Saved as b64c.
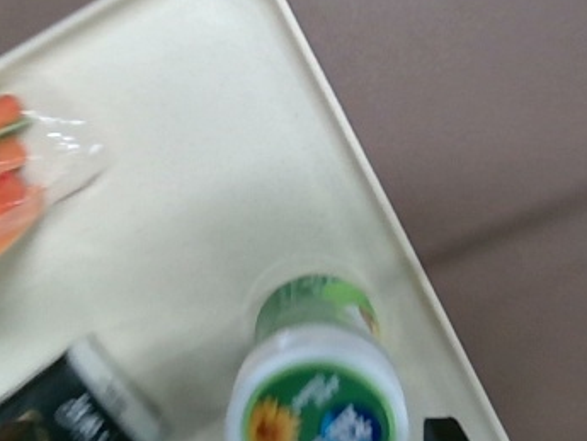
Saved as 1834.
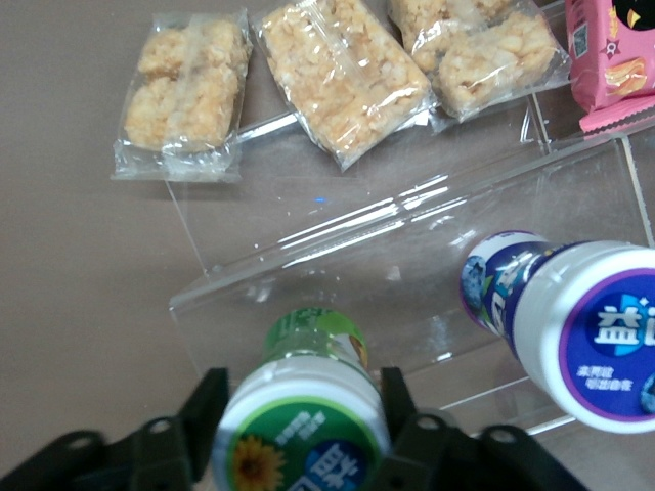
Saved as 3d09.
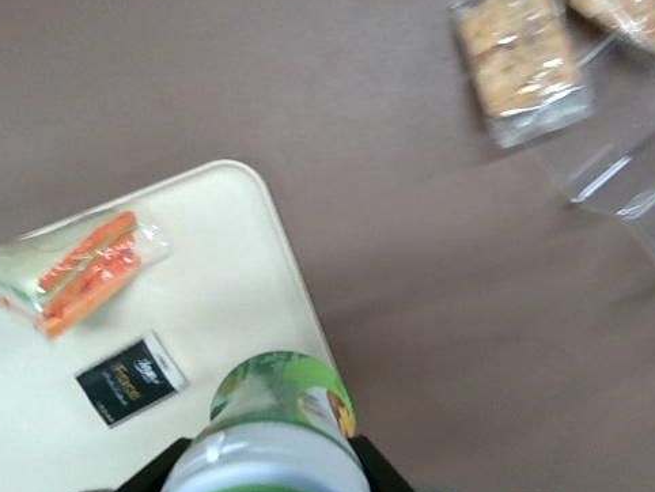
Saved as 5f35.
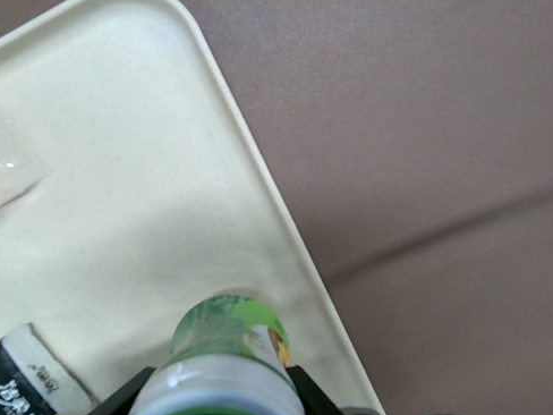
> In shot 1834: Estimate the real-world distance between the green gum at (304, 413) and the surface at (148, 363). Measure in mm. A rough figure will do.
219 millimetres.
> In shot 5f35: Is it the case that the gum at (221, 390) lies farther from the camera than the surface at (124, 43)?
No.
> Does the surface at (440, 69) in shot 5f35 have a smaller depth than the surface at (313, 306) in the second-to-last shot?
Yes.
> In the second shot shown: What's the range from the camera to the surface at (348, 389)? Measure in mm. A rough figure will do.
114 millimetres.
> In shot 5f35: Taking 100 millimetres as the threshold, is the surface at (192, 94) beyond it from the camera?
Yes.
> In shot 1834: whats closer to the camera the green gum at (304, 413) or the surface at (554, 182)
The green gum at (304, 413).
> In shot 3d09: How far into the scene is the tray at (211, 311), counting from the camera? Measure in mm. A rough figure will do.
440 millimetres.
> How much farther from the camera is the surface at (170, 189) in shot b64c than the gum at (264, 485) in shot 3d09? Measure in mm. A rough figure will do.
166 millimetres.
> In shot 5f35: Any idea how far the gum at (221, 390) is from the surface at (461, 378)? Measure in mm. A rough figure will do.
161 millimetres.
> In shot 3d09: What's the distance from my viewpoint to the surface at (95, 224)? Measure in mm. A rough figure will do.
403 millimetres.
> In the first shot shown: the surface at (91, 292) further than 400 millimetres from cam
No.
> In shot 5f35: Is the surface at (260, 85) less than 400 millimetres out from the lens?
Yes.
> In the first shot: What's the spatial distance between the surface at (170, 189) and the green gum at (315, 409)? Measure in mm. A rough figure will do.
115 millimetres.
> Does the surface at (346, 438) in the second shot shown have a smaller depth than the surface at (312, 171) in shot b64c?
Yes.
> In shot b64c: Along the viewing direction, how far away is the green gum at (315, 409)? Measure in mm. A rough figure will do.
192 millimetres.
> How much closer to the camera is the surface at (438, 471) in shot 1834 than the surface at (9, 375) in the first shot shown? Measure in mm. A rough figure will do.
203 millimetres.
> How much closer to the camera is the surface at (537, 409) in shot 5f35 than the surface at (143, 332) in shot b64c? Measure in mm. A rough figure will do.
59 millimetres.
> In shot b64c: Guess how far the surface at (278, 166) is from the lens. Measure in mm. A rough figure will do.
263 millimetres.
